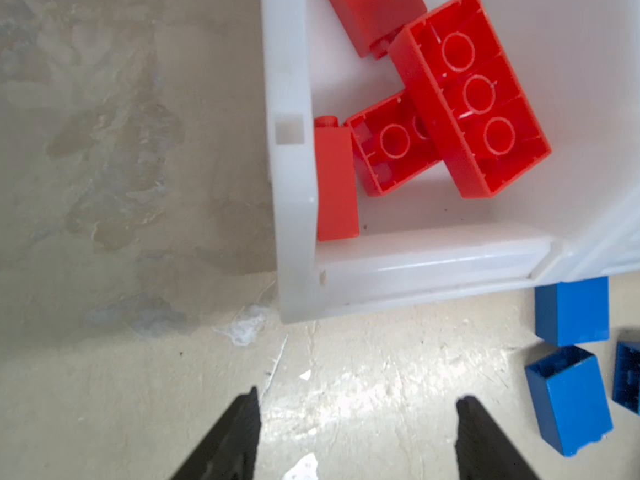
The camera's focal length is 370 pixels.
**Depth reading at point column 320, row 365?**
0.17 metres.

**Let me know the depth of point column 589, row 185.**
0.12 metres.

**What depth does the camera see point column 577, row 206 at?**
0.13 metres.

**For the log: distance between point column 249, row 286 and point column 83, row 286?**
0.06 metres.

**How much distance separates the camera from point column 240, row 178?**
0.16 metres.

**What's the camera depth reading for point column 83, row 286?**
0.16 metres.

